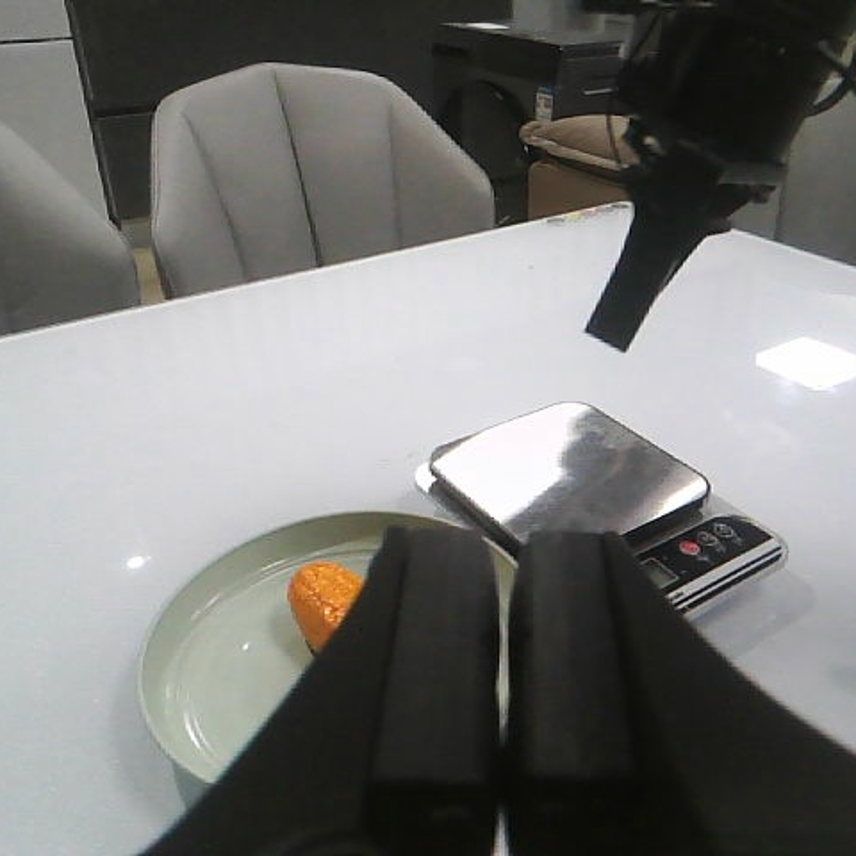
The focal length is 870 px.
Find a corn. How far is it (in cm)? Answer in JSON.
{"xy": [327, 601], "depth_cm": 43.1}
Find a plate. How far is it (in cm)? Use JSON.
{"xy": [204, 660], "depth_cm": 43.9}
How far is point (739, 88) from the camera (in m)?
0.328
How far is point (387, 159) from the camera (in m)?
1.266
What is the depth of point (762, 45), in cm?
32.1
